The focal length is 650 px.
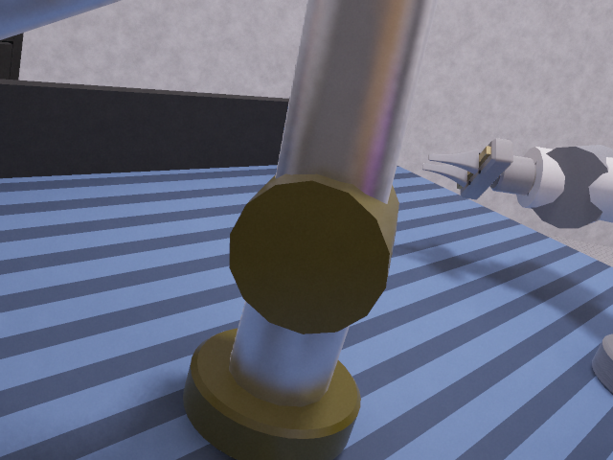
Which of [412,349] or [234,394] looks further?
[412,349]

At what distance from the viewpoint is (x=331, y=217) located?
370 millimetres

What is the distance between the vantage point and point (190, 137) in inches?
36.11

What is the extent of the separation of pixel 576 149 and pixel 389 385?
41.0 cm

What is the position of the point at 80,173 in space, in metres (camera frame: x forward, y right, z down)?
(0.811, -0.283, -0.070)

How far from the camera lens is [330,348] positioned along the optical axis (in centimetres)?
43.3

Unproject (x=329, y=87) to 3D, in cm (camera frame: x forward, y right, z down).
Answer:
(36.4, 1.3, -8.0)

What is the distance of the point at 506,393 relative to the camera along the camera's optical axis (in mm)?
603

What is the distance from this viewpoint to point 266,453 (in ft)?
1.374

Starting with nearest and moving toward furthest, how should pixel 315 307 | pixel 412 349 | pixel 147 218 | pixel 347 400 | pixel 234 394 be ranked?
pixel 315 307 → pixel 234 394 → pixel 347 400 → pixel 412 349 → pixel 147 218

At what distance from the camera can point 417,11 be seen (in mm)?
354

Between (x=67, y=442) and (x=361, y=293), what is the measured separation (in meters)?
0.206

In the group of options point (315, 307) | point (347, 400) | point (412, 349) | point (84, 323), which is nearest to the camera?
point (315, 307)

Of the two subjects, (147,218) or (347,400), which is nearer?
(347,400)

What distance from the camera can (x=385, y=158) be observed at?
0.386 meters

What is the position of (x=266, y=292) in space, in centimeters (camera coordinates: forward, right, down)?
(39.3, -2.4, 3.8)

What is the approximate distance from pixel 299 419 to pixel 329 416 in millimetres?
23

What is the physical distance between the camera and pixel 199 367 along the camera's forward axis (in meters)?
0.452

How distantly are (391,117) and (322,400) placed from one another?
0.675 feet

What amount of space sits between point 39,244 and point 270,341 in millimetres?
311

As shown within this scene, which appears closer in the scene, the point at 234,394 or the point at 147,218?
the point at 234,394

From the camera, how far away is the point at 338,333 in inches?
16.95

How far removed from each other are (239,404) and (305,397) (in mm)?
45
